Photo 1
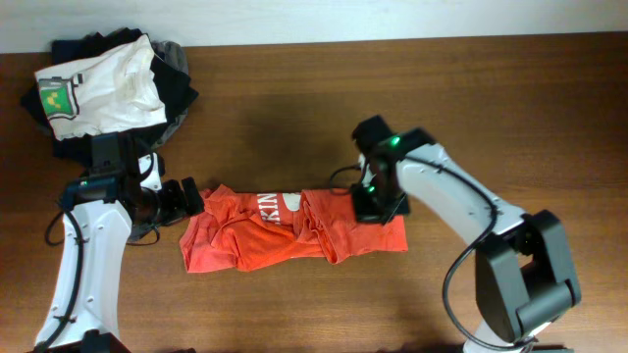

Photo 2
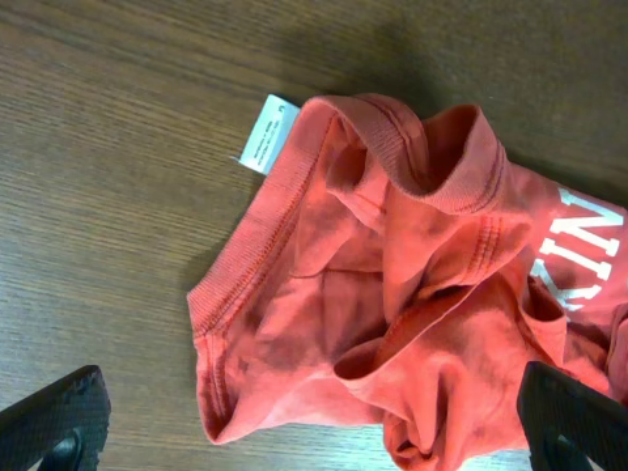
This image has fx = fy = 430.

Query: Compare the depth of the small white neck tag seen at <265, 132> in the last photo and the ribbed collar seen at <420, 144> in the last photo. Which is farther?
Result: small white neck tag
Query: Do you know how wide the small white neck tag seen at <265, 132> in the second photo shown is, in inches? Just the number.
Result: 0.6
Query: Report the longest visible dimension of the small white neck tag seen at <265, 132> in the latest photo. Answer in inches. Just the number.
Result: 1.4
